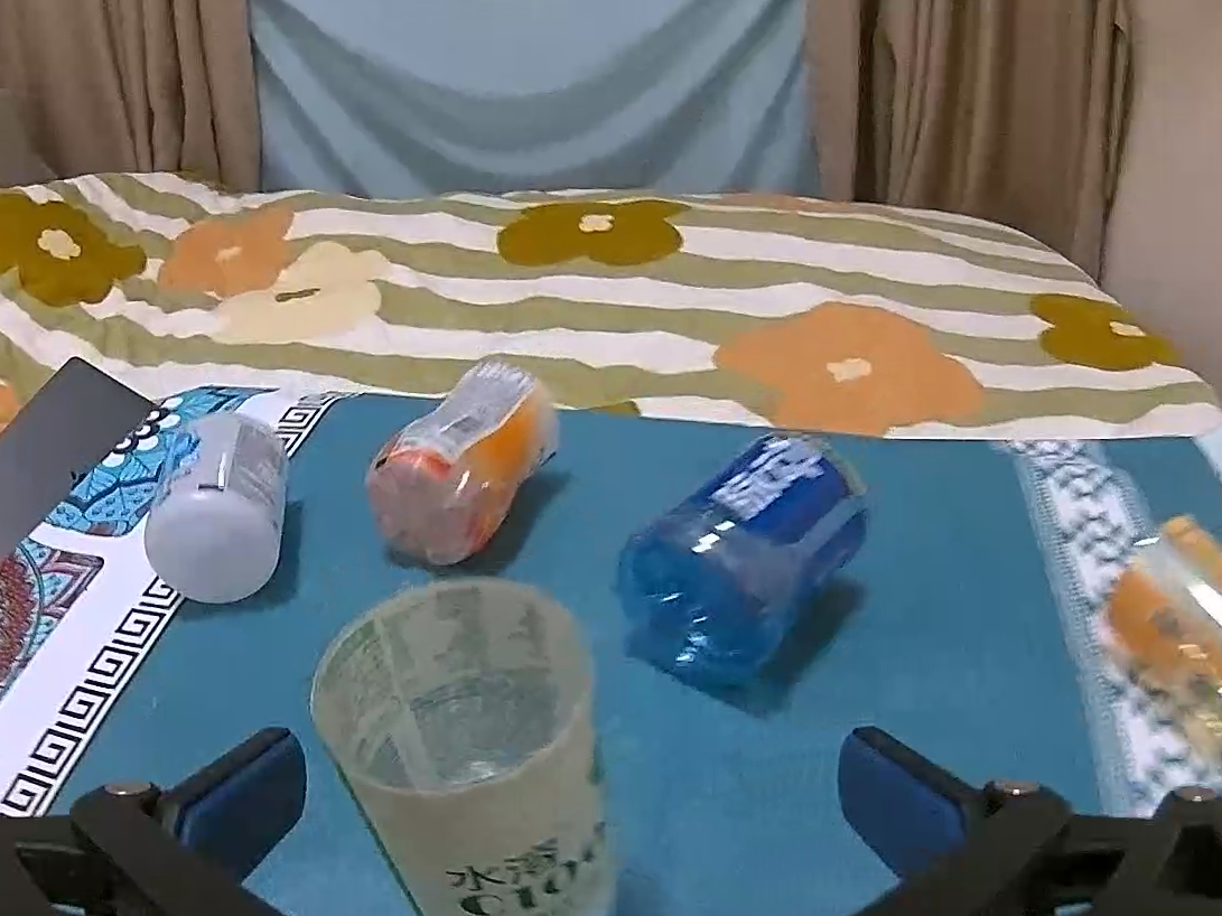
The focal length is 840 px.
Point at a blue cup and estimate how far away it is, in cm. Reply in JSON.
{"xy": [739, 562], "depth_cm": 26.7}
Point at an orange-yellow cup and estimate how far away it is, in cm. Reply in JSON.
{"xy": [1203, 627], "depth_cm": 23.7}
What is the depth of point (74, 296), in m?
1.048
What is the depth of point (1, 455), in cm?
61.6
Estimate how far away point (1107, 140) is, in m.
1.073
